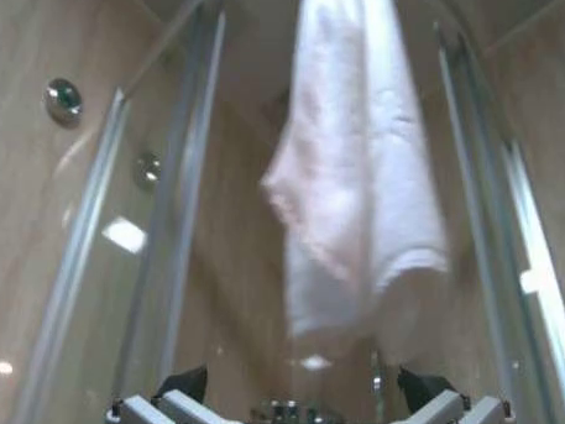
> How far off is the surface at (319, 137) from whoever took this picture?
512mm.
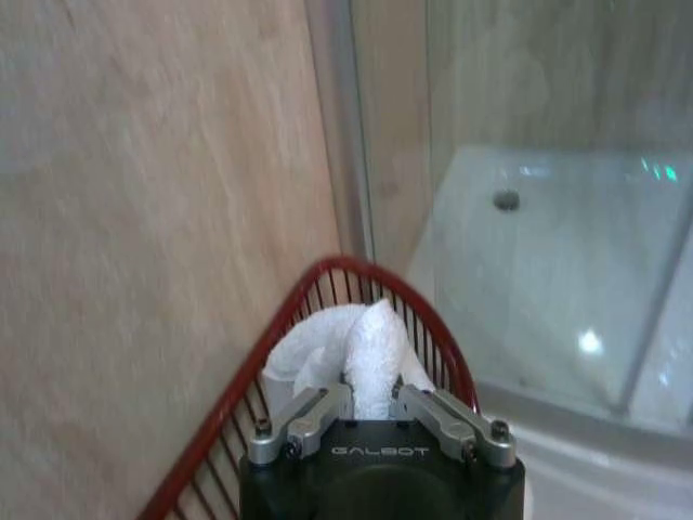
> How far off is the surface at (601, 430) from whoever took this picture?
458mm.
